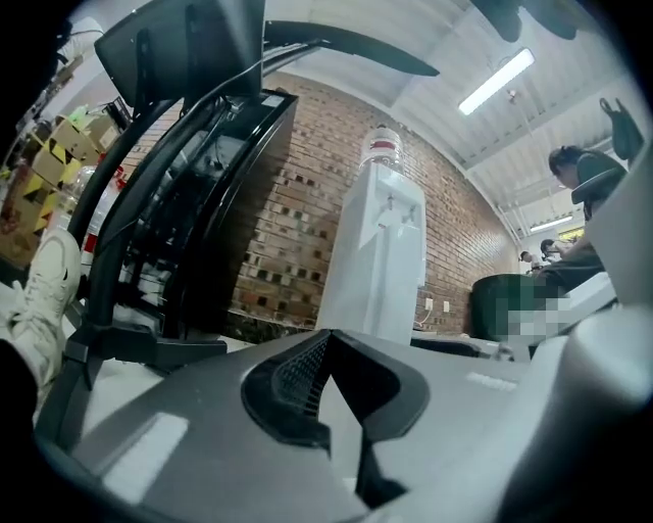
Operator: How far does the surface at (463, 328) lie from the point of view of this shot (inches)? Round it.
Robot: 45 inches.
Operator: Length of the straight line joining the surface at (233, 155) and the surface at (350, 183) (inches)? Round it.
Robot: 31 inches.
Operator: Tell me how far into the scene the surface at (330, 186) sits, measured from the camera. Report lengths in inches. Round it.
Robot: 36 inches.
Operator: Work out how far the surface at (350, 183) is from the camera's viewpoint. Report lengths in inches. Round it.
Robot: 38 inches.
